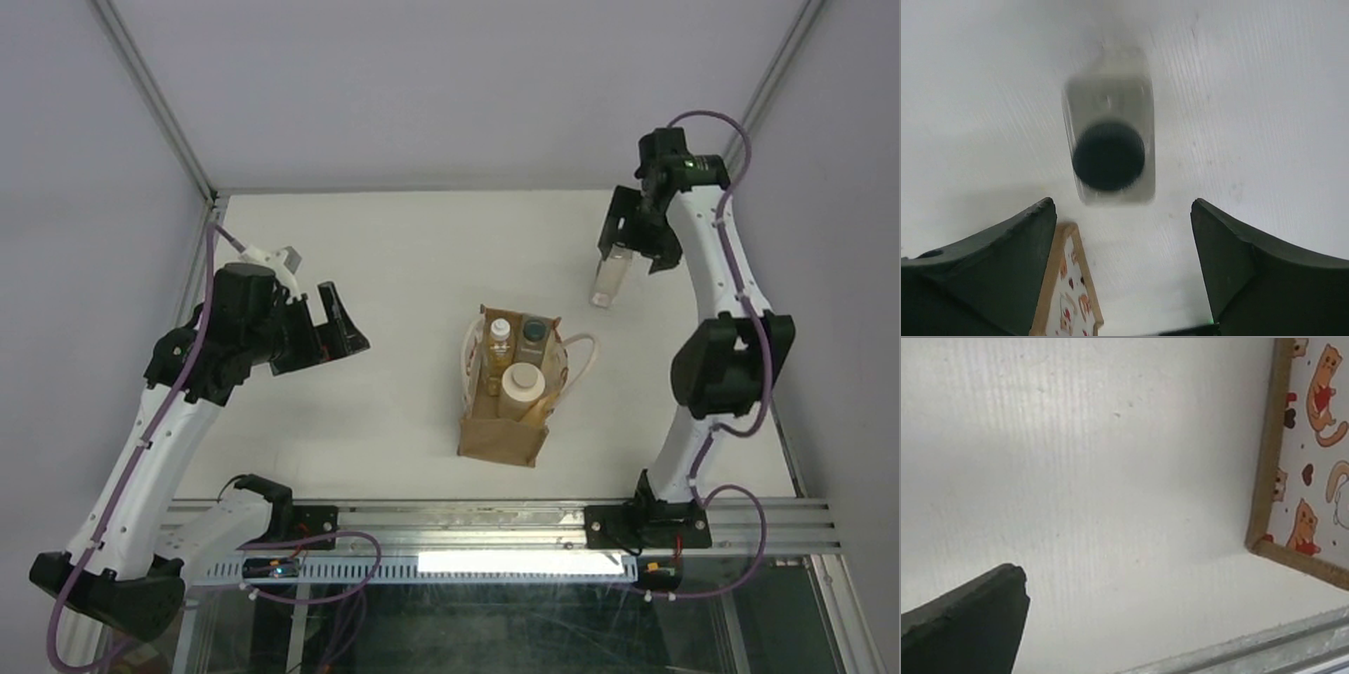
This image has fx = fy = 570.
What's the camera depth reading for the point at <1314, 413>? No need to be exact. Answer in a sentence.
Answer:
The point at <1314, 413> has a depth from the camera of 37 cm.
Checking: how far is the point at <1088, 420> from my camera right now? No need to be exact. Answer in a sentence.
Answer:
The image puts the point at <1088, 420> at a depth of 36 cm.
Which of the point at <1251, 338> or the point at <963, 391> is the shorter distance from the camera? Answer in a sentence.
Answer:
The point at <1251, 338> and the point at <963, 391> differ in depth, and the closer of them is the point at <963, 391>.
Give me the depth of the point at <1309, 543>. No need to be exact. Answer in a sentence.
Answer:
The range from the camera to the point at <1309, 543> is 37 cm.
